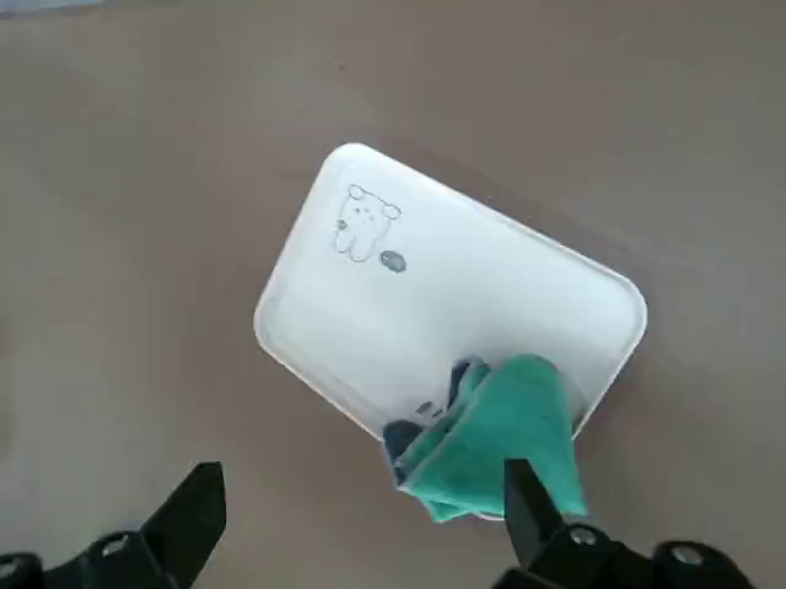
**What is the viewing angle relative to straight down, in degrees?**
24

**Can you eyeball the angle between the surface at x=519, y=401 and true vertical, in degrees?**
68

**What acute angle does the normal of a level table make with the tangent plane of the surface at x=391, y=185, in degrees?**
89

